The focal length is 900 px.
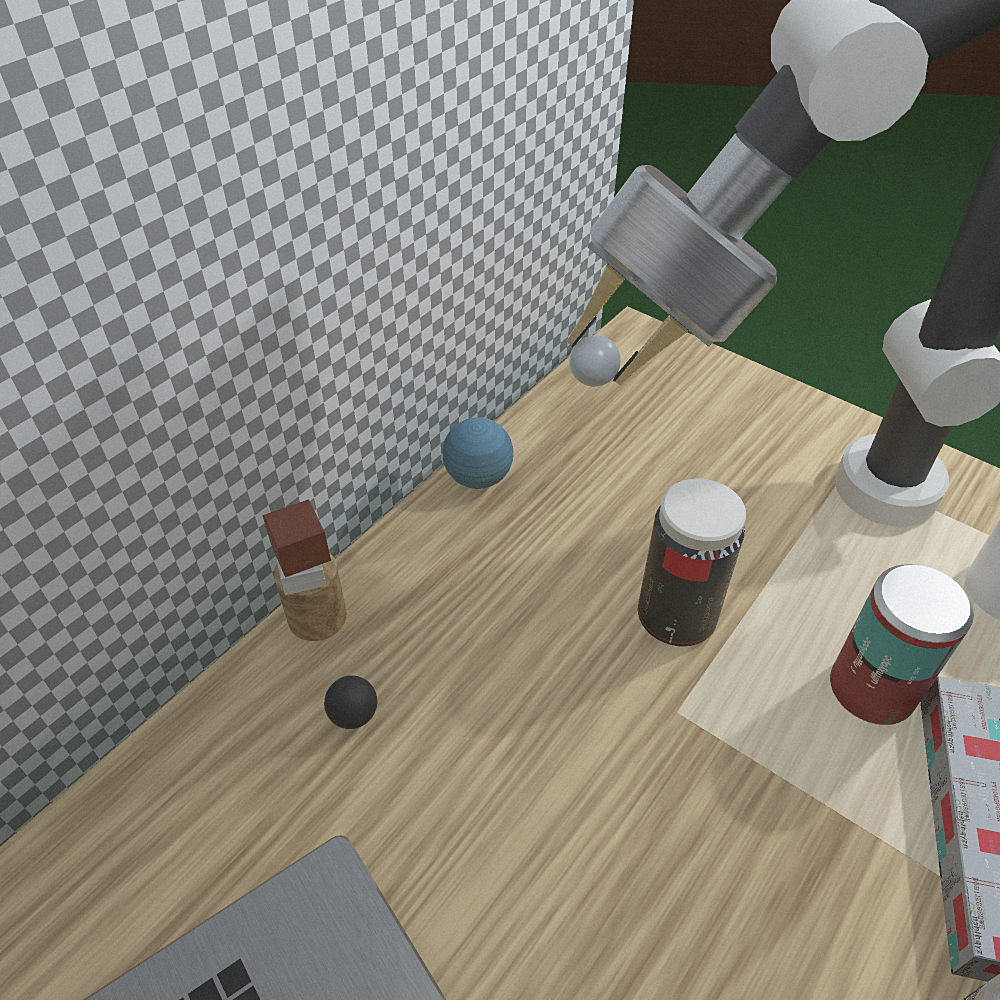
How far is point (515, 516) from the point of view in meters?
0.834

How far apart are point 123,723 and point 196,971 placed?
237mm

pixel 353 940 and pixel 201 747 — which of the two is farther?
pixel 201 747

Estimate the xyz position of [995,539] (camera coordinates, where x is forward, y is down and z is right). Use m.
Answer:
(0.734, 0.032, 0.403)

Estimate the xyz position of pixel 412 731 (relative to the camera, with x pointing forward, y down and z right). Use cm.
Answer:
(68.8, 17.7, -6.7)

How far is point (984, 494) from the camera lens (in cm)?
85.2

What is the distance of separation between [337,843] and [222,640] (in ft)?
0.806

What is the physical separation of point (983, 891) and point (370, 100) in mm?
665

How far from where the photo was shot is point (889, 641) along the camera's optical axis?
62.1 cm

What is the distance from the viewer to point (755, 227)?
2.702 meters

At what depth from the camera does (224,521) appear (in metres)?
0.720

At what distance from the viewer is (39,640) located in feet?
2.043

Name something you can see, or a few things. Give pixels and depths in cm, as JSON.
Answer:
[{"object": "ball", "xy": [477, 453], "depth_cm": 80.9}]

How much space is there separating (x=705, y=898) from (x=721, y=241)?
444 mm

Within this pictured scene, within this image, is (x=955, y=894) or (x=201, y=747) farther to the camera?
(x=201, y=747)

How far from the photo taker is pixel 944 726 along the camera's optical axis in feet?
2.125

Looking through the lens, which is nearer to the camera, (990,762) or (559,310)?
(990,762)

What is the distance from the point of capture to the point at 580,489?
2.812 feet
